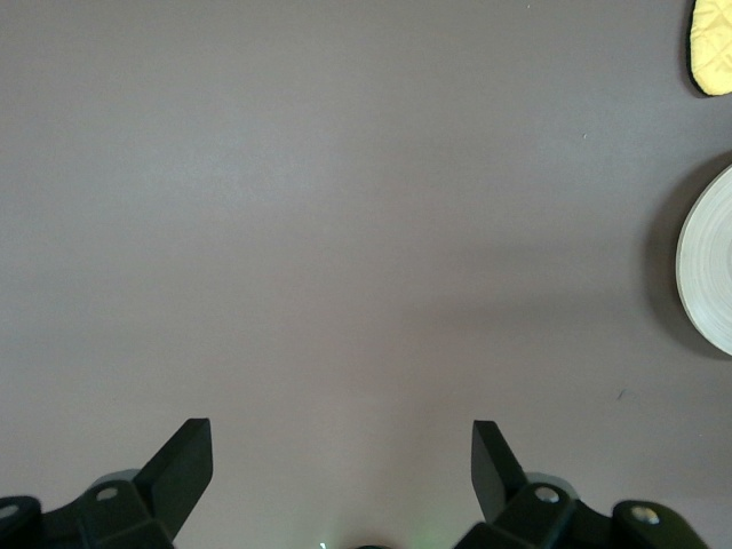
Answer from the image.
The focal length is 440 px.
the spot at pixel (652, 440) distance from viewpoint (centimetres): 66.6
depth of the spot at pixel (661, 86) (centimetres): 58.0
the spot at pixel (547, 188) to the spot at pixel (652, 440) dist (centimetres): 41.9
